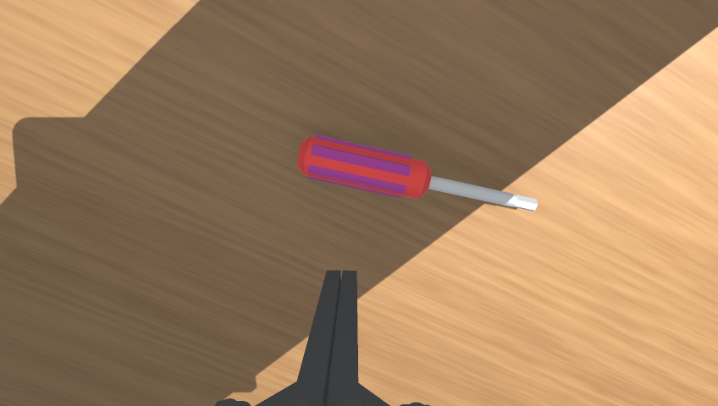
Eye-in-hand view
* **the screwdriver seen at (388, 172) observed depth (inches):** 6.4
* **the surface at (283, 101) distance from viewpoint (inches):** 6.6
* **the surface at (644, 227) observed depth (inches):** 7.5
